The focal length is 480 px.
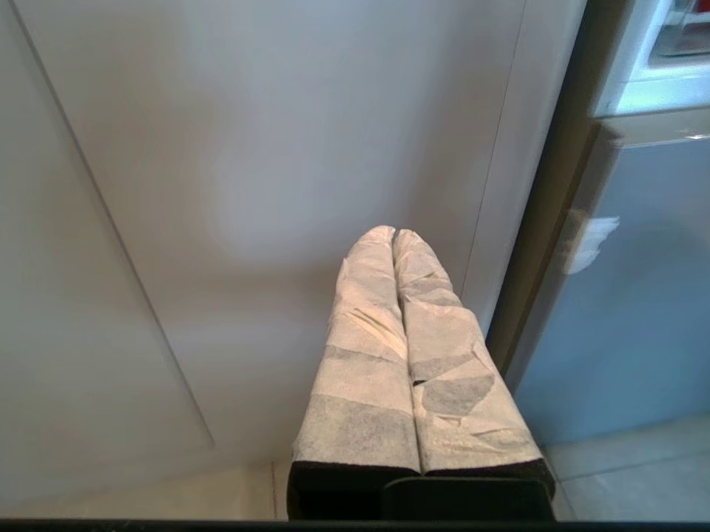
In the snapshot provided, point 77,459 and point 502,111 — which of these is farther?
point 77,459

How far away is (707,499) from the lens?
101.4 cm

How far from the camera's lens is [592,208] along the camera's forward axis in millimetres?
580

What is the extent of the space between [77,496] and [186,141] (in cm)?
90.3

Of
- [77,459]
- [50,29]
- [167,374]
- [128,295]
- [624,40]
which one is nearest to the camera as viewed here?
[50,29]

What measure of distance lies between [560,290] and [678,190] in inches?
7.33

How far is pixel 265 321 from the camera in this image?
72.8 cm

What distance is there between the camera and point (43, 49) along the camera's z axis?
418 mm

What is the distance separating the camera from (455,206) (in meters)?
0.642

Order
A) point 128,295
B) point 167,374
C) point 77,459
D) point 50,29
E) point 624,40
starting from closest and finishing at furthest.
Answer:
point 50,29 < point 624,40 < point 128,295 < point 167,374 < point 77,459

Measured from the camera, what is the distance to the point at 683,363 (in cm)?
91.3

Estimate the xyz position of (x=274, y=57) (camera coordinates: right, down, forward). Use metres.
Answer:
(-0.078, -0.199, 0.462)

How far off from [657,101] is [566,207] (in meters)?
0.153

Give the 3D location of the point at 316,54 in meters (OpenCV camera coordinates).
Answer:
(-0.039, -0.205, 0.469)

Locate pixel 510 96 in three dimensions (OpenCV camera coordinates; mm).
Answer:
(173, -190, 545)

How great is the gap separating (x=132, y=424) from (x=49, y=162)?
544 mm

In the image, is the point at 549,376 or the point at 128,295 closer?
the point at 128,295

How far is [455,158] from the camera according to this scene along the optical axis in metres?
0.588

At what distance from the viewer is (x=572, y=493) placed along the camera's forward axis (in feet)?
3.347

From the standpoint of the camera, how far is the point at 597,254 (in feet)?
2.082

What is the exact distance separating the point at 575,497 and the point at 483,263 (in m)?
0.628

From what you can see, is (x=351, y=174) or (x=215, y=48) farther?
(x=351, y=174)

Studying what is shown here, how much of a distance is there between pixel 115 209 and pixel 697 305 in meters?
0.855
